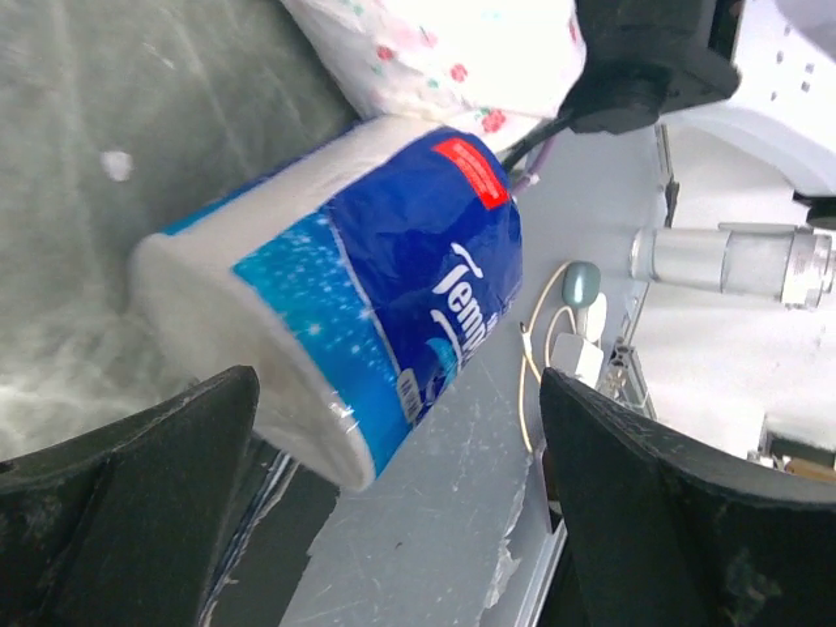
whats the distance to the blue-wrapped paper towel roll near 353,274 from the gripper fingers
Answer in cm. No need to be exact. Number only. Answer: 4
